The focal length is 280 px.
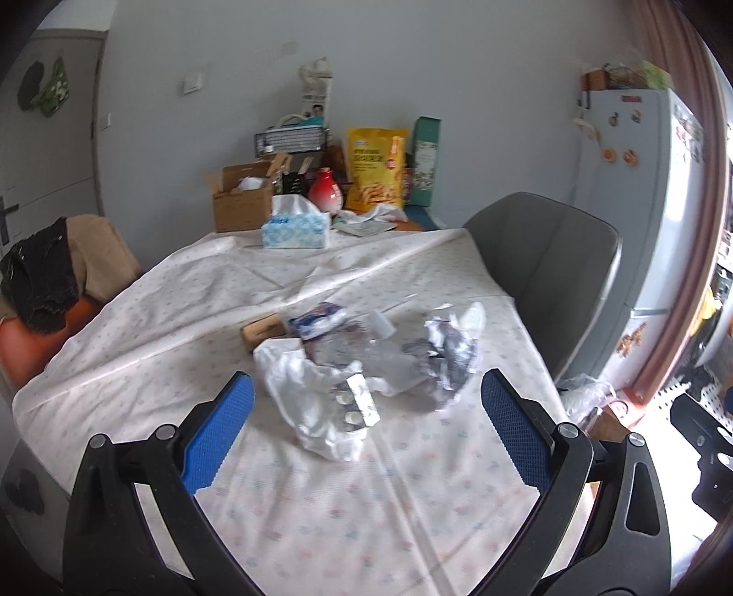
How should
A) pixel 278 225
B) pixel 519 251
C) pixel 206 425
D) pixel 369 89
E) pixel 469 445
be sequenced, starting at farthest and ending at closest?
pixel 369 89 > pixel 519 251 > pixel 278 225 > pixel 469 445 > pixel 206 425

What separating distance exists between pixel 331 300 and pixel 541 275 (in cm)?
48.5

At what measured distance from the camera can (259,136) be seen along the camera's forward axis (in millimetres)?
876

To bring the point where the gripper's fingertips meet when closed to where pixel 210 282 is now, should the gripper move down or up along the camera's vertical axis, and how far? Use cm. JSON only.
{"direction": "up", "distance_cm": 5.5}

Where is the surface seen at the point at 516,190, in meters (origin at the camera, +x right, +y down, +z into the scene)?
(0.662, -0.456, 1.060)

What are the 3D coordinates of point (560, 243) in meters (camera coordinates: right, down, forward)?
(0.445, -0.116, 0.525)

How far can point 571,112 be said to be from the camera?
0.82 m

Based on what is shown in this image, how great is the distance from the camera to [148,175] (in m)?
1.05

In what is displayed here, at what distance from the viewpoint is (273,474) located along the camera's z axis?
0.18 meters

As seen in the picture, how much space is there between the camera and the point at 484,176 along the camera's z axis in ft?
3.45

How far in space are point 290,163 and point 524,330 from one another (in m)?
0.93

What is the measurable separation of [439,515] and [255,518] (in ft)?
0.43

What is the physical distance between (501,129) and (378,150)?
585mm

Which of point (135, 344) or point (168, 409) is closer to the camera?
point (168, 409)

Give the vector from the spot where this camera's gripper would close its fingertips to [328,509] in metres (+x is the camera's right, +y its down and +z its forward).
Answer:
(-0.027, 0.120, 0.027)

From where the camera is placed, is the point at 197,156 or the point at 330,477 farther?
the point at 197,156

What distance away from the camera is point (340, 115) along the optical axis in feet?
3.16

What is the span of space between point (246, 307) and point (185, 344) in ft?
0.33

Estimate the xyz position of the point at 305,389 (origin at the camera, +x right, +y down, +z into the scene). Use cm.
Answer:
(-4.9, 7.9, 21.8)

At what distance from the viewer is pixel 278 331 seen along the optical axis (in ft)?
0.99

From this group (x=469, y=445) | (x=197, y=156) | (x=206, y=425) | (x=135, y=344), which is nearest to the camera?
(x=206, y=425)

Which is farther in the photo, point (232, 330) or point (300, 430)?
point (232, 330)

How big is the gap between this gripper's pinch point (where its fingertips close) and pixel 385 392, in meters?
0.13

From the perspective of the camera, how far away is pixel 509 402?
0.08m

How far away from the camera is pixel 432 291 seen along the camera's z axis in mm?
442

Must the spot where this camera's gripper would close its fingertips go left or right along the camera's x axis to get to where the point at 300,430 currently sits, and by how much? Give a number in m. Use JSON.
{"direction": "left", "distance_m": 0.052}

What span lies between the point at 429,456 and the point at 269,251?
500mm
